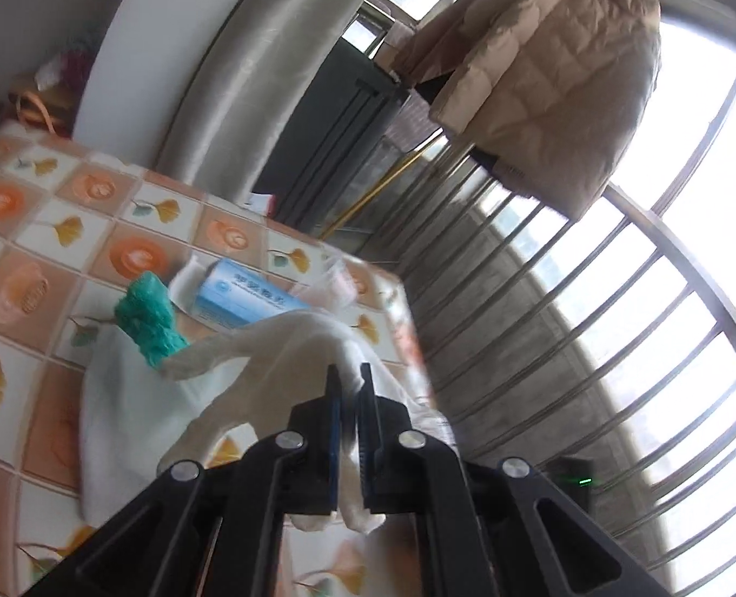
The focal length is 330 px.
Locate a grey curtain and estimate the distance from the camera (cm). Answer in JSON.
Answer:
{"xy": [257, 58], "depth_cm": 56.3}

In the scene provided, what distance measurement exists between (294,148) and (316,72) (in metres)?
0.230

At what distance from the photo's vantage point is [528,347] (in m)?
1.058

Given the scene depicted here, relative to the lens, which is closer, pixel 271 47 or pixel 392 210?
pixel 271 47

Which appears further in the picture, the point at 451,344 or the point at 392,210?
the point at 392,210

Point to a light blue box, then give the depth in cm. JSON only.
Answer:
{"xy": [246, 303], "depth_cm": 30.3}

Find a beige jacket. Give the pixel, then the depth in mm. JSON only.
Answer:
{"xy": [549, 68], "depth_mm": 622}

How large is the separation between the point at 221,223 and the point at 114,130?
0.580 metres

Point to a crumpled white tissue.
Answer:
(257, 366)

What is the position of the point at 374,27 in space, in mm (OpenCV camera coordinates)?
(53, -1130, 1043)

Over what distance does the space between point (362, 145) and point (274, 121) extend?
10.76 inches

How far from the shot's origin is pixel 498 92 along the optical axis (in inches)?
27.52

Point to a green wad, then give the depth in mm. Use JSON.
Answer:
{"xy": [148, 322], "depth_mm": 192}

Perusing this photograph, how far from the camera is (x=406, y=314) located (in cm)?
56.2

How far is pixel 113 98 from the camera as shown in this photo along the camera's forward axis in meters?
0.525

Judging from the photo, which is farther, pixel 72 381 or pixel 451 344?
pixel 451 344

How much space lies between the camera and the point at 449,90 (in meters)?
0.674

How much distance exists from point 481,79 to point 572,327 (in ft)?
2.476

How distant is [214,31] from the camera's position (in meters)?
0.505

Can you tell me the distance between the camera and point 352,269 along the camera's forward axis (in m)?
0.543

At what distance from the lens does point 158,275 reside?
0.945 feet

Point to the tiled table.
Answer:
(19,279)

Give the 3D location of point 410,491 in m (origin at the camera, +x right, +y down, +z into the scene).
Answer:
(0.010, 0.044, 0.066)
